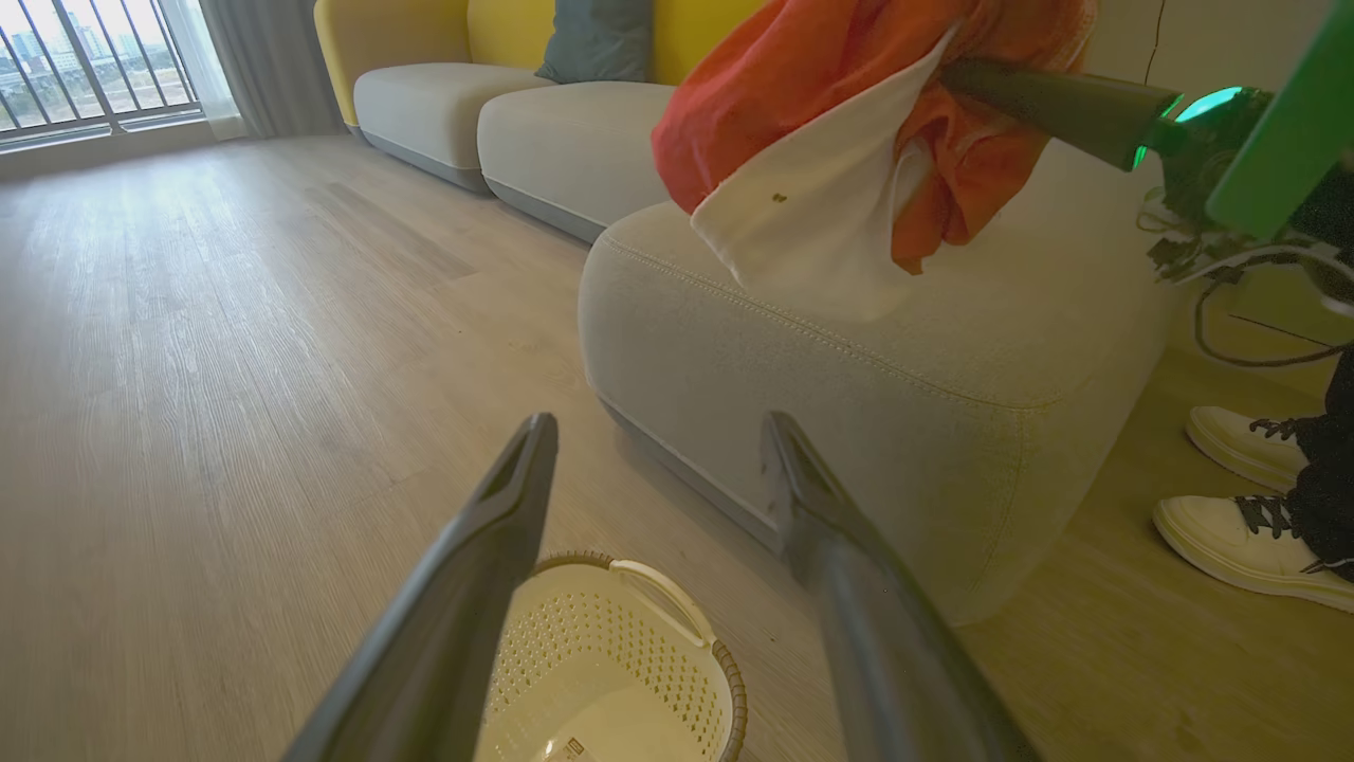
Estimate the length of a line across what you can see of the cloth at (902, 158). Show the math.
Physical size ≈ 15.2 cm
Edge pixels: (655, 158), (1037, 158)
Apparent size = 1037 - 655 = 382 px
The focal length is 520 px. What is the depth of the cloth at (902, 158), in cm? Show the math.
Distance from the camera = focal length × physical size / apparent size = 520 × 15.2 / 382 = 20.7 cm
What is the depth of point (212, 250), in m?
1.440
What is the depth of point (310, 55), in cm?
263.7
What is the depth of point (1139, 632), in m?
0.566
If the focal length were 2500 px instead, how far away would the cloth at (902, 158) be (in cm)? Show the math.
Distance from the camera = focal length × physical size / apparent size = 2500 × 15.2 / 382 = 99.5 cm
